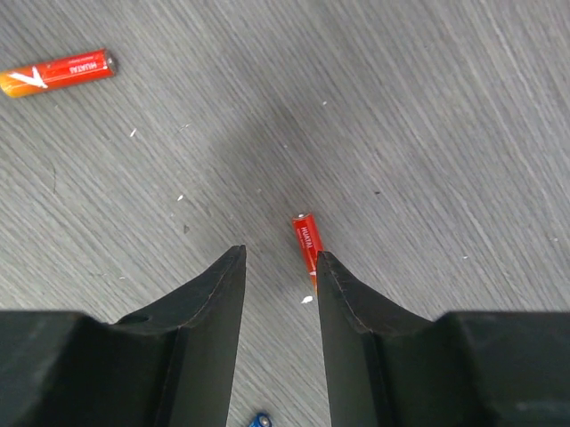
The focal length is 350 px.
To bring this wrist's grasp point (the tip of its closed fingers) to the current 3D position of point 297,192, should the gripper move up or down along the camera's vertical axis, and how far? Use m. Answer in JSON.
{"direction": "up", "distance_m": 0.028}

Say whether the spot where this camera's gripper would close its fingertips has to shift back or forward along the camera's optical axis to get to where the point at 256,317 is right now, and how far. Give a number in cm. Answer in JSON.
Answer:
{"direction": "forward", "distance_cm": 2.9}

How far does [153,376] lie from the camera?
5.4 centimetres

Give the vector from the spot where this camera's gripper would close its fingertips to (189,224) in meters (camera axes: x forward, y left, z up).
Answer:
(0.014, 0.043, 0.013)

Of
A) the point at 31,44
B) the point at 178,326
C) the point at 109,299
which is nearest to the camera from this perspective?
the point at 178,326

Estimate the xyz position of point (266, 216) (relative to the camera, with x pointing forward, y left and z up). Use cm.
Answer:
(16.5, 0.9, -0.2)

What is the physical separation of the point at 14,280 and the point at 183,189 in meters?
0.09

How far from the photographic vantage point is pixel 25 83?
13.5 centimetres

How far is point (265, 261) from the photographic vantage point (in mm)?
171

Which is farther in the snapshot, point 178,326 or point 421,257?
point 421,257

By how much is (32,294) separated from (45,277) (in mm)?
12

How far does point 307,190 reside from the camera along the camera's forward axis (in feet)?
0.54

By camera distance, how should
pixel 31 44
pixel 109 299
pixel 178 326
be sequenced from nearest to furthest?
pixel 178 326 < pixel 31 44 < pixel 109 299

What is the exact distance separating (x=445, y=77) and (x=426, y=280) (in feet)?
0.33

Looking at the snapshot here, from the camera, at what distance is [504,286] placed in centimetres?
18.4

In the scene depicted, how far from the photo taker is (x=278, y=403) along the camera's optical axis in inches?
7.57

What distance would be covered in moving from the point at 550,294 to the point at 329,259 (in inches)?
5.73

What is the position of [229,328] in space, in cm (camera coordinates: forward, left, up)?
(10.7, 1.8, -3.6)

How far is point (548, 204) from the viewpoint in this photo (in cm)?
17.5

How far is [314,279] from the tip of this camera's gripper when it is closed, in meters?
0.03

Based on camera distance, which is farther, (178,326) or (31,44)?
(31,44)

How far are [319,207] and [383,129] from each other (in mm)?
46

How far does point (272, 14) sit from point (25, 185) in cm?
13.1

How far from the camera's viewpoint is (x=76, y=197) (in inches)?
6.16

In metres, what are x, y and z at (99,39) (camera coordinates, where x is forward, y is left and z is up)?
(0.141, 0.077, 0.071)

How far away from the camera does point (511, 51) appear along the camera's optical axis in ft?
0.51

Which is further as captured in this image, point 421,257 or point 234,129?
point 421,257
